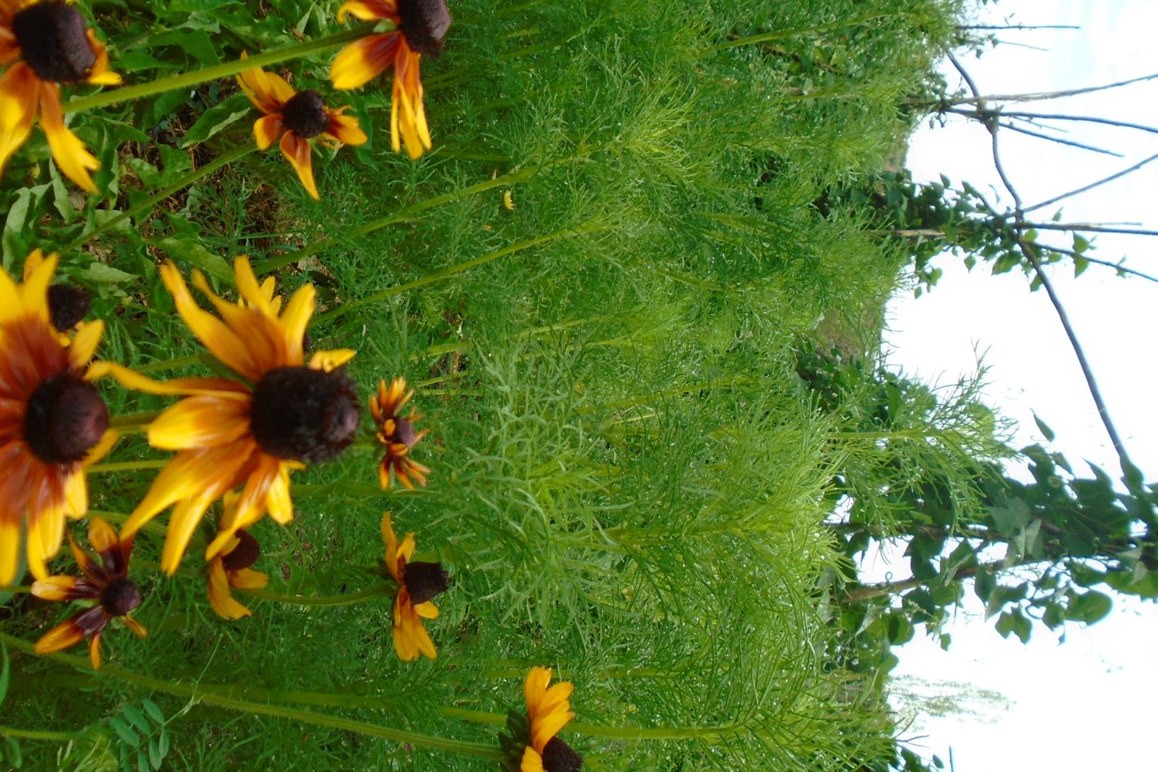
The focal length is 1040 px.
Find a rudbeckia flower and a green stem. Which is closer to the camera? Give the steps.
Rudbeckia flower: pixel (14, 426), depth ≈ 23.4 cm
Green stem: pixel (239, 704), depth ≈ 34.1 cm
Depths: 23.4 < 34.1
Answer: rudbeckia flower
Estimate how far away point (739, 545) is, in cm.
47.3
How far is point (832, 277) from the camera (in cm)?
64.0
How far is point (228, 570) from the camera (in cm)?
38.3
